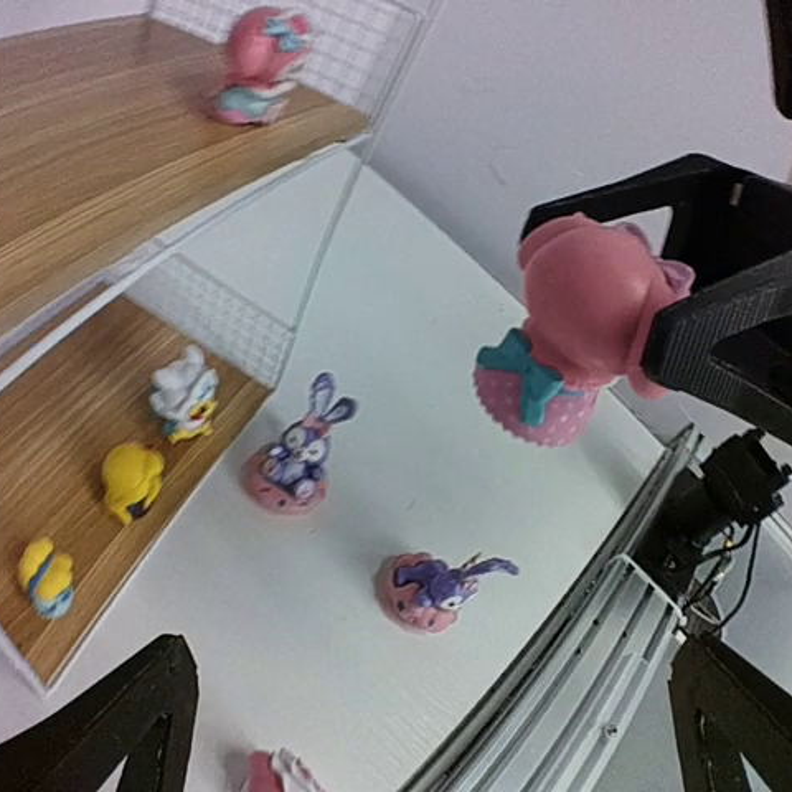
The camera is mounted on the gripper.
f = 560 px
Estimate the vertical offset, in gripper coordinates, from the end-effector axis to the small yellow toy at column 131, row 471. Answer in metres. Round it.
0.08 meters down.
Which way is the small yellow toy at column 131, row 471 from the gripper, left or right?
Left.
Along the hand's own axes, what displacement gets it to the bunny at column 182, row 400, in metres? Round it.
0.17 meters left, 0.06 meters down, 0.24 meters forward.
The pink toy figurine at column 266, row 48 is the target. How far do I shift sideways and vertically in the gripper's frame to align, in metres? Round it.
0.07 meters left, 0.13 meters up.
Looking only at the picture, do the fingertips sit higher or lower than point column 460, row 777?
Higher.
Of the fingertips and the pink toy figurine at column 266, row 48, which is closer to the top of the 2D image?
The pink toy figurine at column 266, row 48.
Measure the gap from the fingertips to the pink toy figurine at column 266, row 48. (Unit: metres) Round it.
0.23 meters.
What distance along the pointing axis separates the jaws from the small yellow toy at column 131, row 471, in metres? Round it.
0.18 meters.
